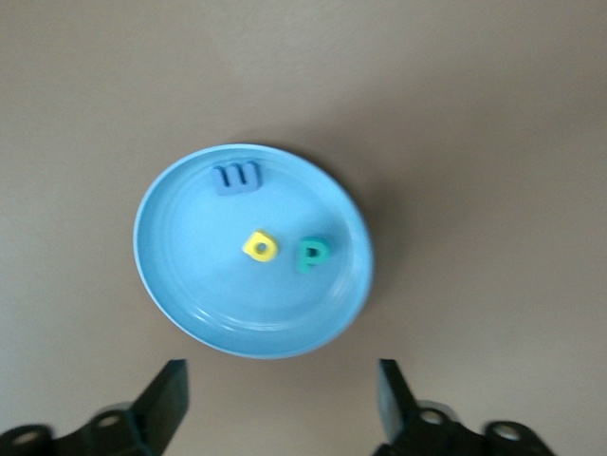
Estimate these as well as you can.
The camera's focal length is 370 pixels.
The camera depth at pixel (445,178) is 29 centimeters.
Pixel (71,132) appears at a camera distance of 30 centimeters.
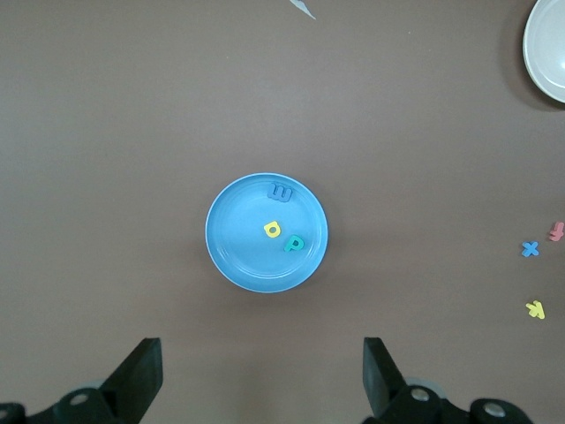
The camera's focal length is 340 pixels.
The camera depth at pixel (116,266) is 59 centimeters.
Pixel (260,231) appears at a camera distance of 57 centimeters.
